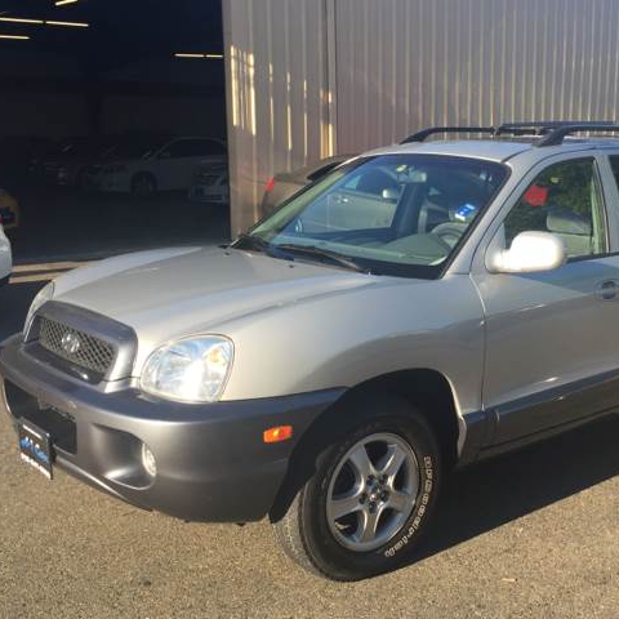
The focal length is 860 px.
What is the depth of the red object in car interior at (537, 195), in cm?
402.7
